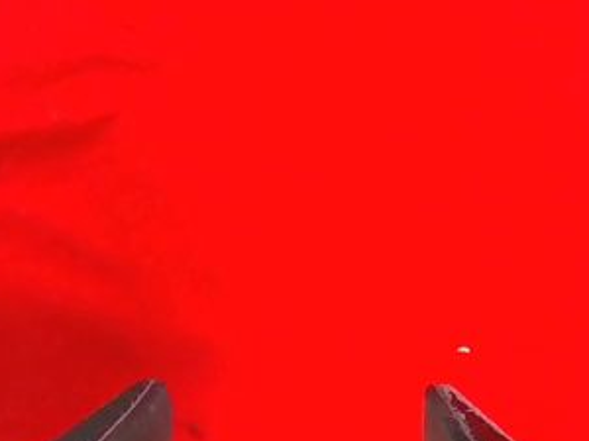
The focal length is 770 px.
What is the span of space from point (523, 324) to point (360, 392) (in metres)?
0.066

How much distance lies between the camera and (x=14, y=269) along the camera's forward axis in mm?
194

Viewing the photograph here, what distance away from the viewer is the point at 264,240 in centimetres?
22.2

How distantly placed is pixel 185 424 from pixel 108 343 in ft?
0.106

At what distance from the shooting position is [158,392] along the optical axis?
13.8 centimetres

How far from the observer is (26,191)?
0.638 ft

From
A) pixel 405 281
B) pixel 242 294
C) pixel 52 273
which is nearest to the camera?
pixel 52 273

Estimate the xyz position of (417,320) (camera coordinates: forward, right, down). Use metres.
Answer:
(0.243, 0.039, 0.032)

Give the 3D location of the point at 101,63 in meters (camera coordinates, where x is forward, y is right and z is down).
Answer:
(0.201, -0.049, -0.040)

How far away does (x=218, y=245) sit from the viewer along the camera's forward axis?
0.217 meters

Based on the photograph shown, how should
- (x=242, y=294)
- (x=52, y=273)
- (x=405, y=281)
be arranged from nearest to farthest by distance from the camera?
(x=52, y=273) < (x=242, y=294) < (x=405, y=281)

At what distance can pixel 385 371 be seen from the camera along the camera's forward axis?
0.785 feet

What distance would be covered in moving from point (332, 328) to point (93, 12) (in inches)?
4.35

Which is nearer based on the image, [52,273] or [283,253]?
[52,273]

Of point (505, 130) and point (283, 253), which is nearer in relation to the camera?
point (283, 253)

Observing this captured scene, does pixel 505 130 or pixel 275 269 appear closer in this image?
pixel 275 269

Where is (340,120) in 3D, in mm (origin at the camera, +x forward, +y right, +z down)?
(230, 14, -30)

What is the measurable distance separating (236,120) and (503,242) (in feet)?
0.331

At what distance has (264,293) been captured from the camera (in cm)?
22.2

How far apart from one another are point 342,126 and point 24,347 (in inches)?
4.27

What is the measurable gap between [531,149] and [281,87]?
93 mm

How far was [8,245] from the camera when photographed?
19.4 cm

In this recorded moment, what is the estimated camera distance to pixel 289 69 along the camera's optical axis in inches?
8.79
